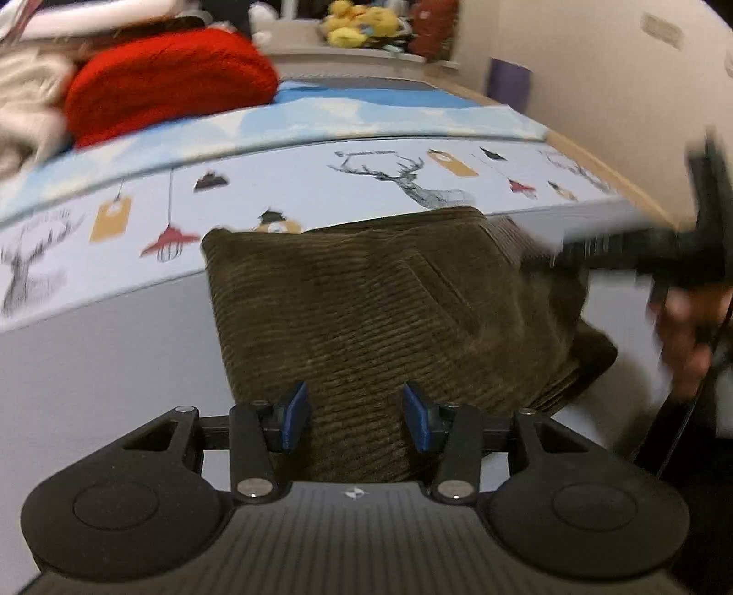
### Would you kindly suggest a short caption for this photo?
Robot grippers handling a dark garment

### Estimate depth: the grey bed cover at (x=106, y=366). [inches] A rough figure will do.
9 inches.

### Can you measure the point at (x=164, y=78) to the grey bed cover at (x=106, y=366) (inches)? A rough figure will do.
29 inches.

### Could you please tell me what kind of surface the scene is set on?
It is set on what looks like a bed with a grey cover and a patterned band across it.

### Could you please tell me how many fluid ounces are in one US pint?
There are 16 US fluid ounces in one US pint.

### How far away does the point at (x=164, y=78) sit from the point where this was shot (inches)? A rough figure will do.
23 inches.

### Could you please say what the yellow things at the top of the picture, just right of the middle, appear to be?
They appear to be yellow soft toys.

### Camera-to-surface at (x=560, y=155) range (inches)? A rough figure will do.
32 inches.

